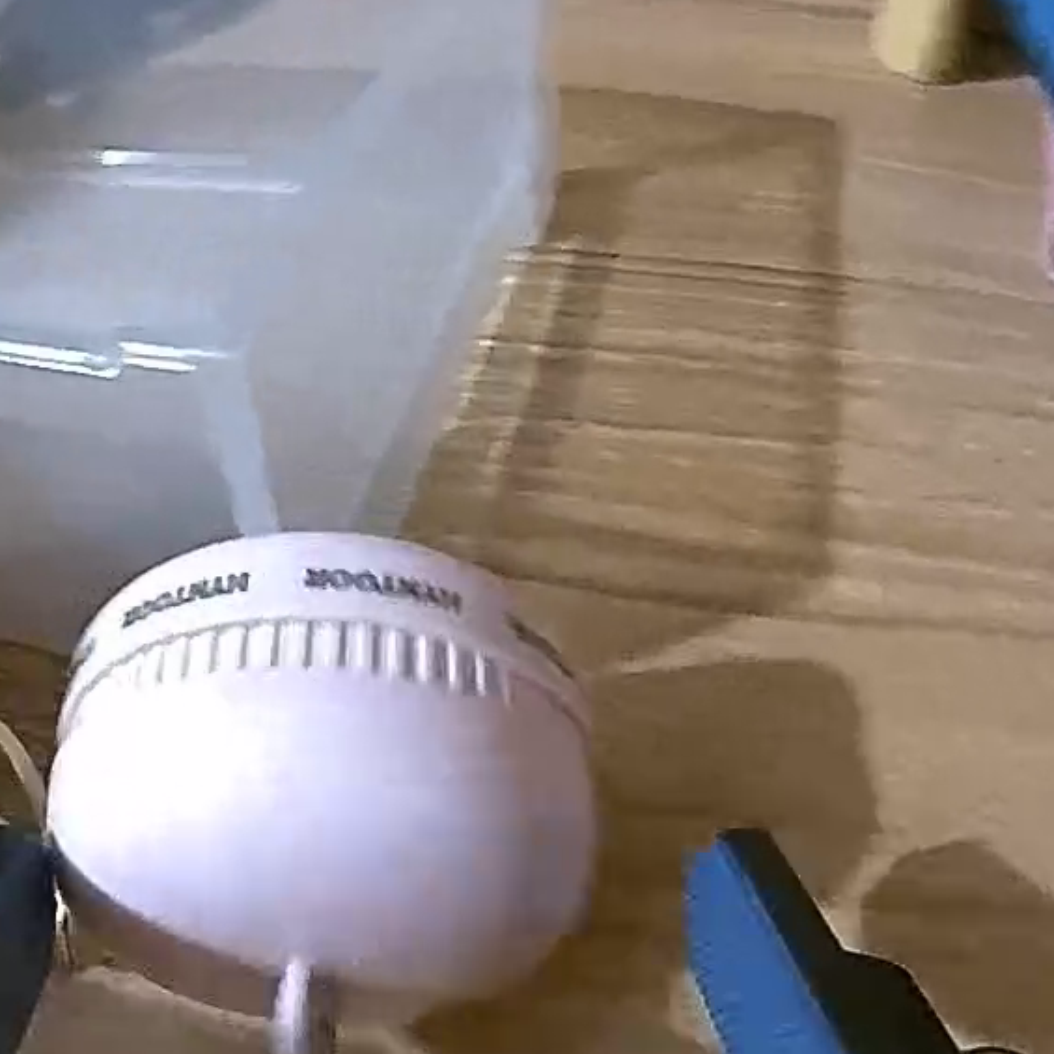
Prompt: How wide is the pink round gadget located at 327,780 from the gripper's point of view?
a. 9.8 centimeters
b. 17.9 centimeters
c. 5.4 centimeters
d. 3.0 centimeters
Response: c

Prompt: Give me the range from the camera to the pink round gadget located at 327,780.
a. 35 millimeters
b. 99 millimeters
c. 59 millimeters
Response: b

